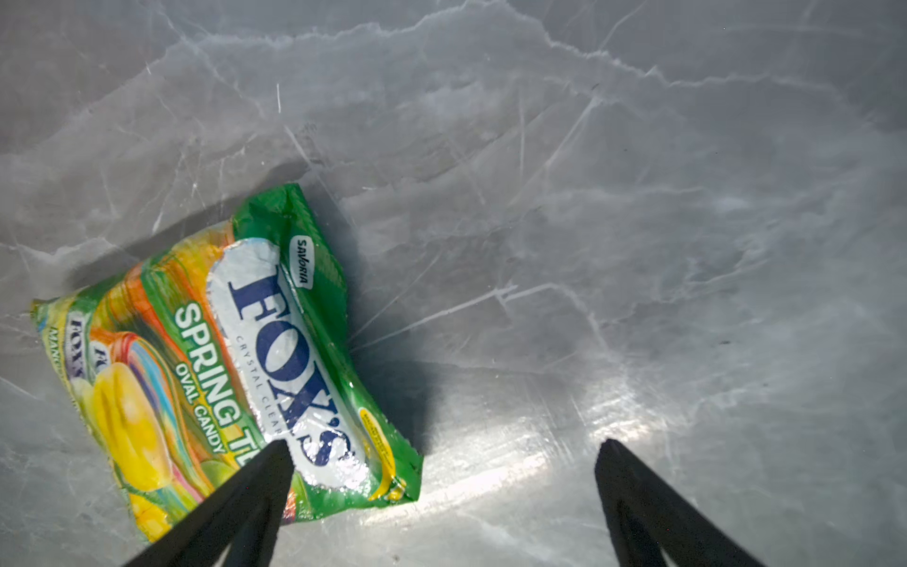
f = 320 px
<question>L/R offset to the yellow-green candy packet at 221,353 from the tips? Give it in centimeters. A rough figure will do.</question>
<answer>Looks like 9 cm left.</answer>
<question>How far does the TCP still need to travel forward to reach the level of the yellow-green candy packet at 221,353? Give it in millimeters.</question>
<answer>Looks like 38 mm.</answer>
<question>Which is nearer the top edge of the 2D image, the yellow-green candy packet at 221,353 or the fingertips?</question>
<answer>The yellow-green candy packet at 221,353 is nearer the top of the 2D image than the fingertips.</answer>
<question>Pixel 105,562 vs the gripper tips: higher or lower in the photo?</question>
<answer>Pixel 105,562 is lower in the photo.</answer>
